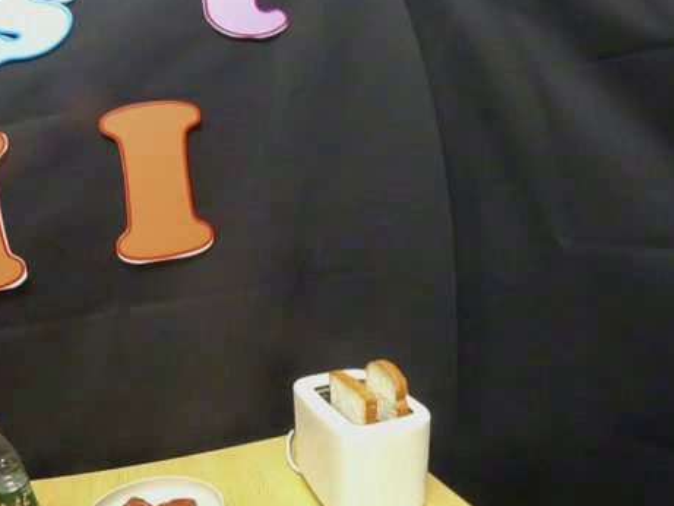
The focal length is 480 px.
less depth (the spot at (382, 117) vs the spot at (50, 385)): The spot at (50, 385).
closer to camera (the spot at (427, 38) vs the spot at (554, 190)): The spot at (554, 190).
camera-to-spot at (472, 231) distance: 90.1 centimetres.
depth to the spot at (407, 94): 90.5 centimetres.
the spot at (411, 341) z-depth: 90.6 centimetres.
